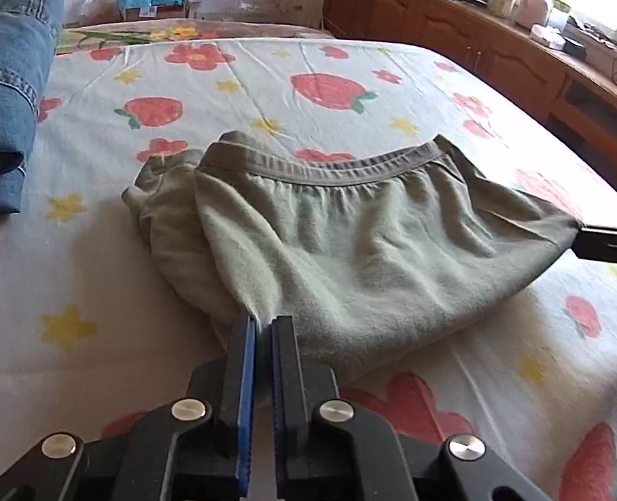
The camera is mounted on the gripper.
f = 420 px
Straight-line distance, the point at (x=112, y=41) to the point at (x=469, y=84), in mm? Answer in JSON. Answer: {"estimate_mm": 1038}
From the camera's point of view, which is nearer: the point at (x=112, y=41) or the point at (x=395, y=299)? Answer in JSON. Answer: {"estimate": "point at (x=395, y=299)"}
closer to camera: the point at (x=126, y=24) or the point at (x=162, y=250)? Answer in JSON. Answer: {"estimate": "point at (x=162, y=250)"}
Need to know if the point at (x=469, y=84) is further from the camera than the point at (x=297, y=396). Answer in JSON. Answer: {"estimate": true}
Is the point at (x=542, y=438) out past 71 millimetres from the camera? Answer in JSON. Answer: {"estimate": true}
